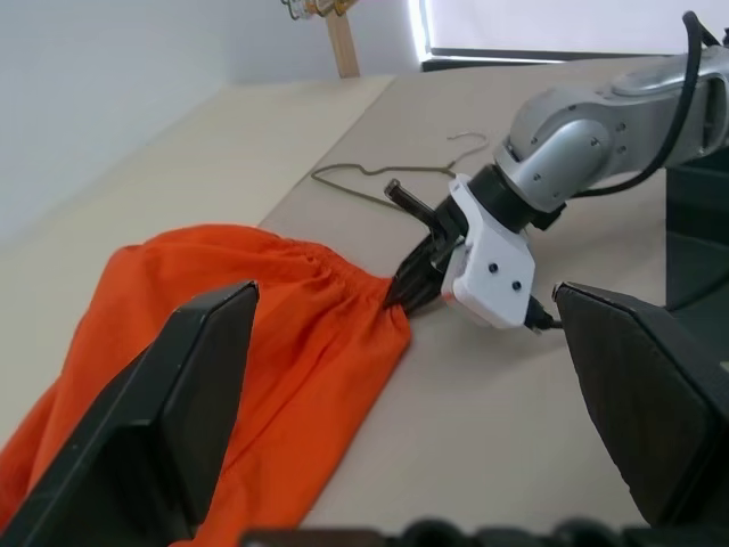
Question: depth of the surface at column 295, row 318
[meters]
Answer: 0.350 m from the camera.

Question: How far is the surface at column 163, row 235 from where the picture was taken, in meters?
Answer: About 0.425 m.

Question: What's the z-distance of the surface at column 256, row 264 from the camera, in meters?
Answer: Looks like 0.393 m.

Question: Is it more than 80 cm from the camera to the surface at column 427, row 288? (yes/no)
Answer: no

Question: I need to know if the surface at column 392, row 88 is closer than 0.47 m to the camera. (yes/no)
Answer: no

